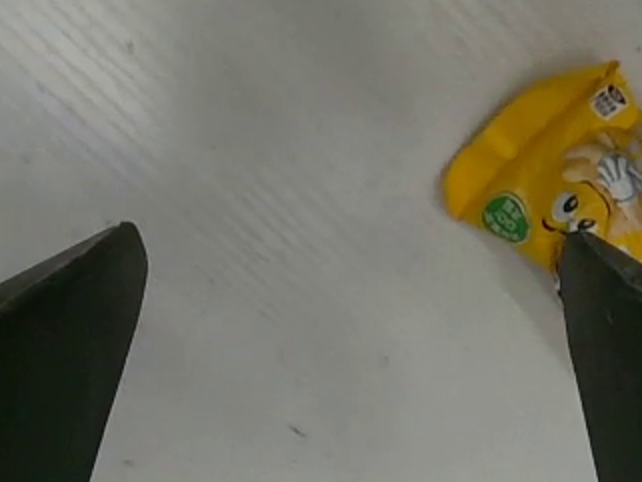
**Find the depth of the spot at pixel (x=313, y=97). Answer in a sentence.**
Measured from the camera, the spot at pixel (x=313, y=97) is 22.0 cm away.

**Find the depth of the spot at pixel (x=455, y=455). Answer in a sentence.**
Measured from the camera, the spot at pixel (x=455, y=455) is 27.1 cm away.

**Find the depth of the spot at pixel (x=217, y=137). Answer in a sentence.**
Measured from the camera, the spot at pixel (x=217, y=137) is 22.4 cm away.

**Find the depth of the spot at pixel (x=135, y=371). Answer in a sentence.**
Measured from the camera, the spot at pixel (x=135, y=371) is 25.2 cm away.

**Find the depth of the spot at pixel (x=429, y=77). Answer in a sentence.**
Measured from the camera, the spot at pixel (x=429, y=77) is 21.9 cm away.

